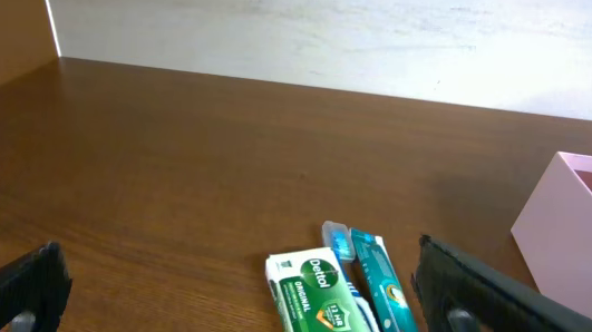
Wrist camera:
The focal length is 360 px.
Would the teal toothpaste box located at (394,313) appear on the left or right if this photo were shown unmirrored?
right

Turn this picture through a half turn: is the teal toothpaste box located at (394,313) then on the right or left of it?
left

